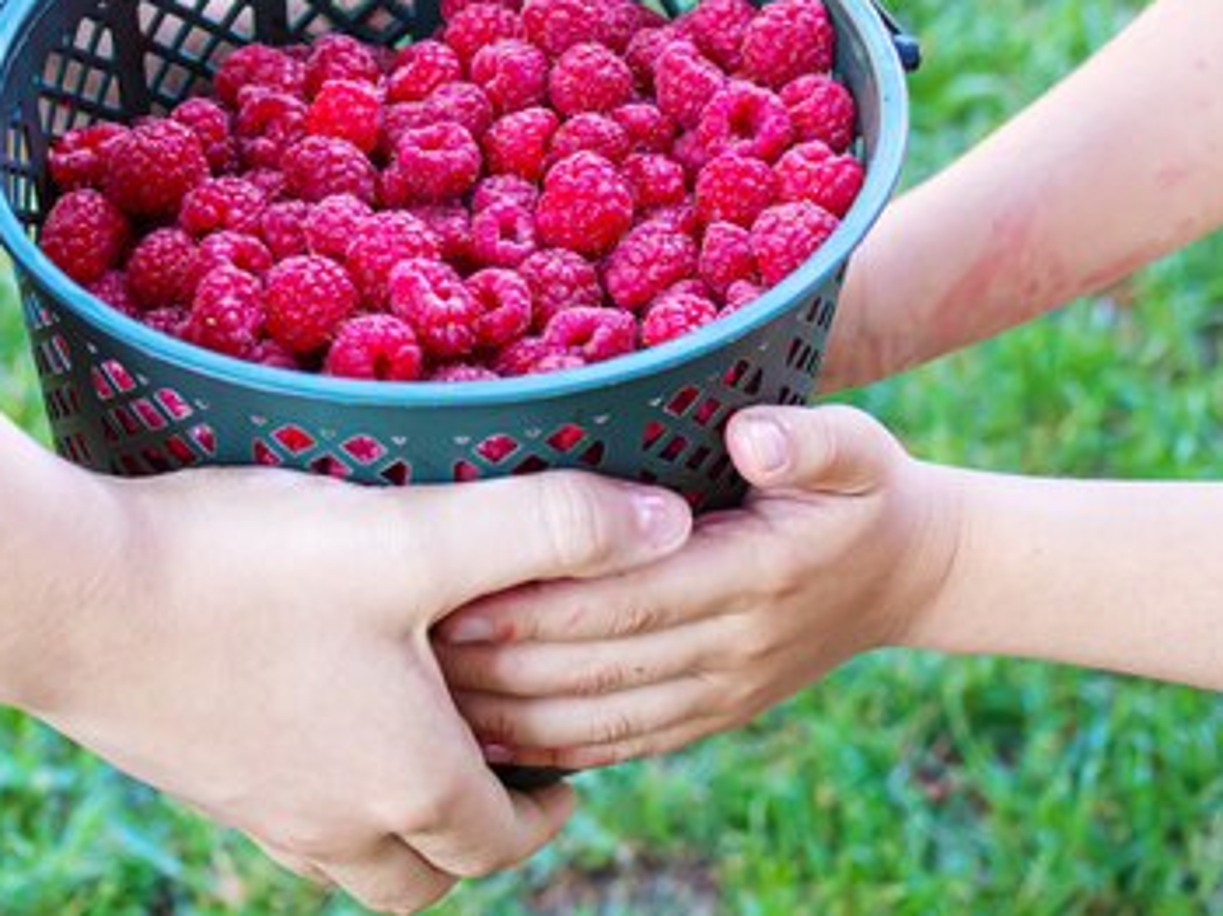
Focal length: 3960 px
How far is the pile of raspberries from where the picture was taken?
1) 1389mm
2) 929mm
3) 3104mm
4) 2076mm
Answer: 2)
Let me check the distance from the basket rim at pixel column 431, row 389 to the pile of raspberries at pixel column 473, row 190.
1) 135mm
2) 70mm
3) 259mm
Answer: 1)
